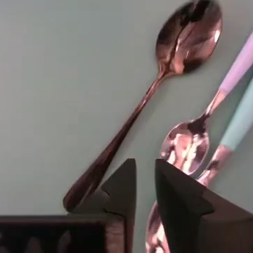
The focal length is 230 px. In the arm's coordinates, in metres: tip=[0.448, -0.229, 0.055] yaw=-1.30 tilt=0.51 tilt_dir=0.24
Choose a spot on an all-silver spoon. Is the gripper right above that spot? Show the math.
All-silver spoon: at (135, 114)
Spot straight below the gripper: (138, 167)
Offset right in the image ≈ -0.002 m
Offset up in the image ≈ 0.036 m
Image right, in the arm's axes = (cos(yaw), sin(yaw)) = (cos(-1.30), sin(-1.30)) = (0.267, -0.964)
Image up, in the arm's axes = (-sin(yaw), cos(yaw)) = (0.964, 0.267)
Move = offset right · image right + offset up · image up = -0.002 · (0.267, -0.964) + 0.036 · (0.964, 0.267) = (0.034, 0.012) m
Goal = tip + move = (0.448, -0.229) + (0.034, 0.012) = (0.482, -0.217) m
Distance to move = √(0.034² + 0.012²) = 0.036 m
Lined up (within 0.02 m)? 0.036 ≥ 0.02, so no
